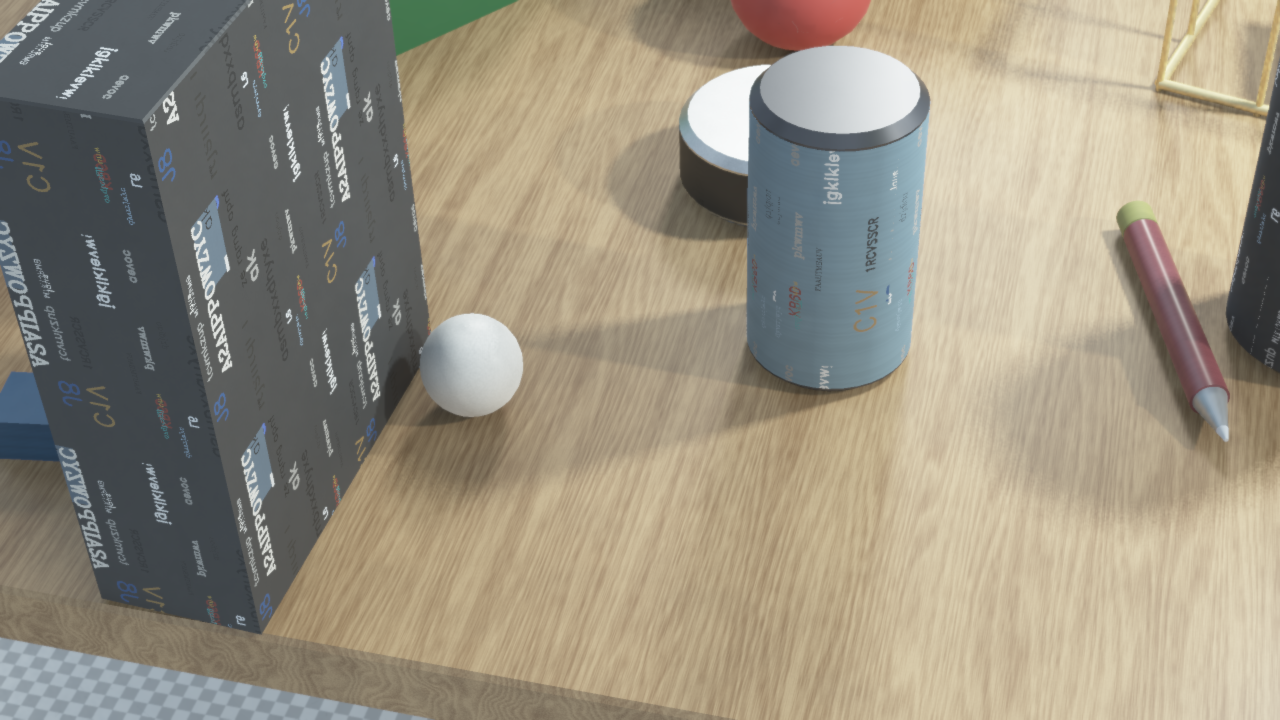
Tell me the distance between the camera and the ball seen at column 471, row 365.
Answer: 744 mm
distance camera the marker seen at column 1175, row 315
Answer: 783 mm
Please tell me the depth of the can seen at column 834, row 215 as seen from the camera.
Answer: 716 mm
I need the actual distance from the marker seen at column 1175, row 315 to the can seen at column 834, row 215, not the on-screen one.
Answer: 161 mm
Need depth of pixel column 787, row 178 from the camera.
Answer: 713 mm
